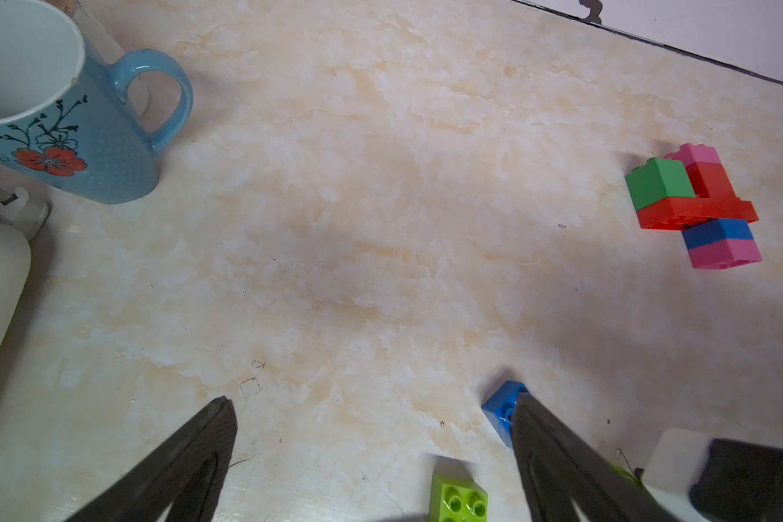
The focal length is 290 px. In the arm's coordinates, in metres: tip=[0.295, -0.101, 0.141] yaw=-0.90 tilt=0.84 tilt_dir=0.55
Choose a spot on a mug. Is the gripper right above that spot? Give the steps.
Mug: at (53, 136)
Going straight down, the gripper lands at: (345, 388)
Gap right in the picture ≈ -0.161 m
Gap up in the picture ≈ 0.119 m
Picture right, in the arm's axes = (cos(yaw), sin(yaw)) = (cos(-0.90), sin(-0.90)) = (0.622, -0.783)
Picture up, in the arm's axes = (-sin(yaw), cos(yaw)) = (0.783, 0.622)
Move = gap right × picture right + gap up × picture up = -0.161 × (0.622, -0.783) + 0.119 × (0.783, 0.622) = (-0.007, 0.200) m
New position = tip + move = (0.295, -0.101) + (-0.007, 0.200) = (0.288, 0.099) m
Length of the move = √((-0.007)² + 0.200²) = 0.200 m
Lined up (within 0.02 m)? 0.200 ≥ 0.02, so no
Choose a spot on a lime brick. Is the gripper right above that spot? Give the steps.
Lime brick: at (659, 180)
Going straight down, the gripper lands at: (345, 388)
Gap right in the picture ≈ 0.296 m
Gap up in the picture ≈ 0.171 m
Picture right, in the arm's axes = (cos(yaw), sin(yaw)) = (cos(-0.90), sin(-0.90)) = (0.622, -0.783)
Picture up, in the arm's axes = (-sin(yaw), cos(yaw)) = (0.783, 0.622)
Move = gap right × picture right + gap up × picture up = 0.296 × (0.622, -0.783) + 0.171 × (0.783, 0.622) = (0.318, -0.125) m
New position = tip + move = (0.295, -0.101) + (0.318, -0.125) = (0.613, -0.226) m
Length of the move = √(0.318² + (-0.125)²) = 0.342 m
Lined up (within 0.02 m)? 0.342 ≥ 0.02, so no
